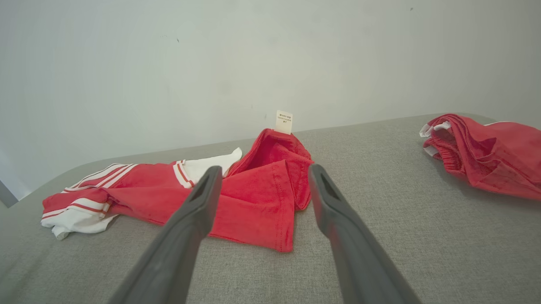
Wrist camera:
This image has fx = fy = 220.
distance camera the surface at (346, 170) 12.1 in
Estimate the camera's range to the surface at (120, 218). 12.2 in
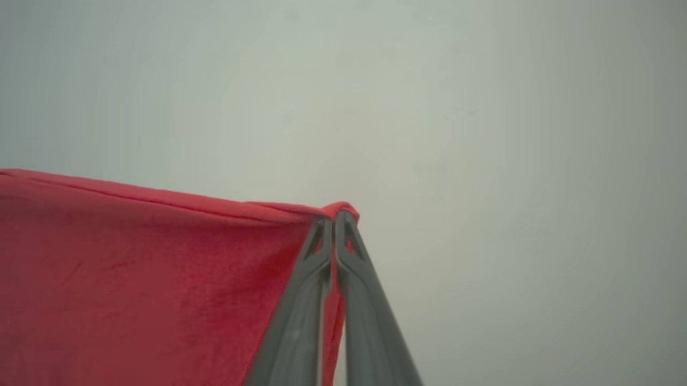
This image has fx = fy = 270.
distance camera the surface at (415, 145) 19.7 in
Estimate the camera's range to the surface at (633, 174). 16.8 in
